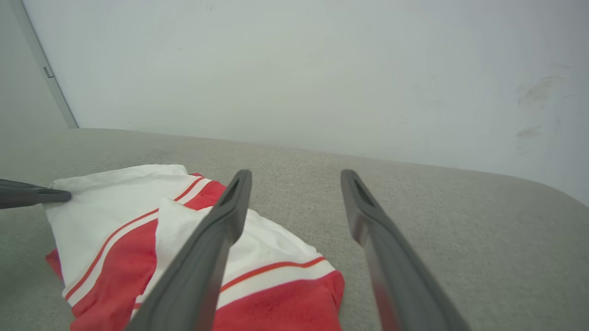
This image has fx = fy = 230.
how far away is the garment at (138, 238) from the spot at pixel (457, 125)
Use mm. Just the number.
623

What distance separates the pale wall at (299, 69) from the camera, in mm? Just the number.
534

Can you see whether the spot at pixel (534, 289) or the spot at pixel (245, 75) is farther from the camera?
spot at pixel (245, 75)

What distance is the spot at pixel (333, 258) from the camera at, in mm? Just the number.
210

What's the camera's distance to the garment at (138, 238), in mm? Just the number.
182

